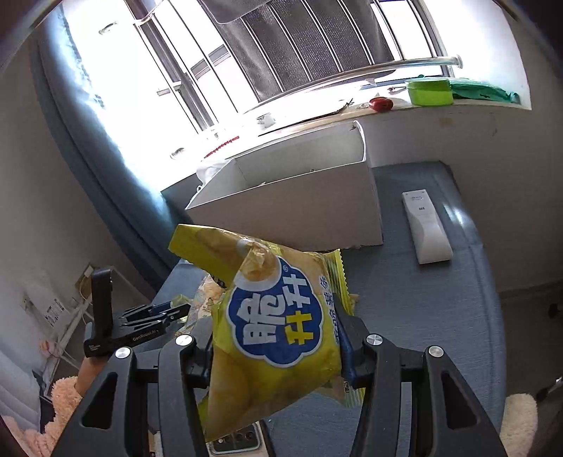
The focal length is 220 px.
Measure the straight-line distance from the spot at x=150, y=373 to the spot at x=112, y=222.
[1] 163.7 cm
[2] 83.6 cm
2

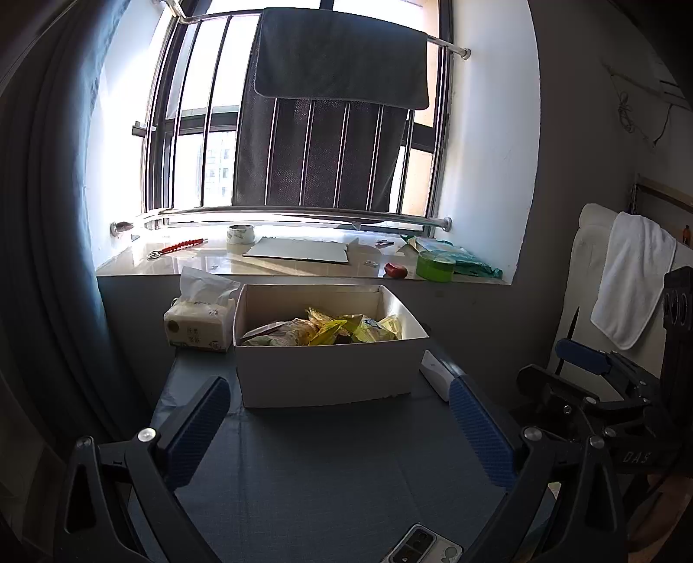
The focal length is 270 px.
Measure the straight-line distance from the spot at x=469, y=203 to the spot at x=154, y=312.
[1] 178.0 cm
[2] 108.8 cm
2

